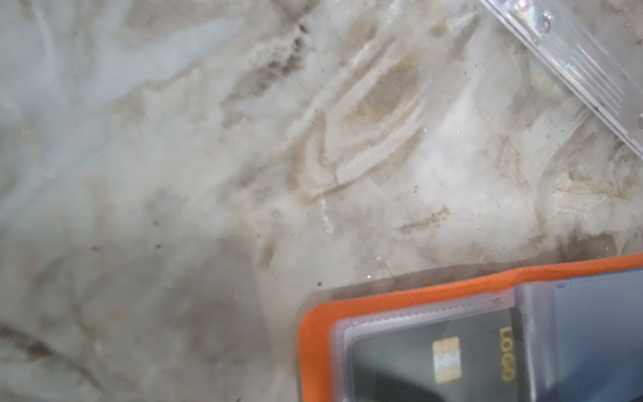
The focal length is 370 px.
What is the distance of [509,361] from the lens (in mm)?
99

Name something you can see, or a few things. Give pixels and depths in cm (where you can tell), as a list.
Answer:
- card holder [317,363]: 9.4 cm
- sleeved black Vip card [402,374]: 9.3 cm
- clear stand [610,47]
- bluish sleeves [610,341]: 10.9 cm

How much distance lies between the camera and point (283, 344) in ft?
0.31

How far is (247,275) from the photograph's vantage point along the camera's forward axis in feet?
0.31

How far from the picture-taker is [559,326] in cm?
10.6

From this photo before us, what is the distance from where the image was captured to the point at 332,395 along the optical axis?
92 millimetres

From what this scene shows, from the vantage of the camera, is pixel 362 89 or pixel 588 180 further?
pixel 588 180

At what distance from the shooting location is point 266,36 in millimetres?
104

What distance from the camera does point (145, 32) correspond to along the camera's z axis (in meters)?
0.10

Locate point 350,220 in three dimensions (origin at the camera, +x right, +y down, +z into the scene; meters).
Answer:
(0.009, 0.006, 0.105)

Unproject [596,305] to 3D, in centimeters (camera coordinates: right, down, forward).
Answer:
(9.4, 3.3, 11.0)

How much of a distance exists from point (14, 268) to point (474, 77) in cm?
12.7

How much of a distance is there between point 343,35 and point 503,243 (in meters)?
0.08

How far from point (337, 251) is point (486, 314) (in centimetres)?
4.6

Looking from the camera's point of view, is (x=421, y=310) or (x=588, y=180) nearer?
(x=421, y=310)

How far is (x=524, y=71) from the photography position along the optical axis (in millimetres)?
128
